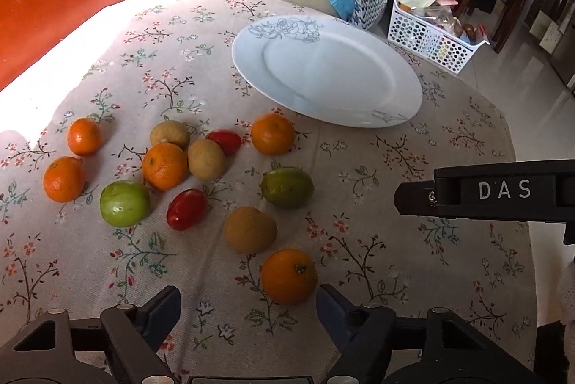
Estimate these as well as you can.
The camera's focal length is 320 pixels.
**Question:** Suppose someone pokes the white perforated basket at column 409, row 32 so it slides right in the picture; does it go away from the centre or toward the centre of the frame?
(A) away from the centre
(B) toward the centre
**Answer:** A

**Question:** Someone facing the camera is told to glance toward the round orange fruit at column 165, row 162. With 12 o'clock straight ahead, should they glance nearer 3 o'clock or 9 o'clock?
(A) 3 o'clock
(B) 9 o'clock
**Answer:** A

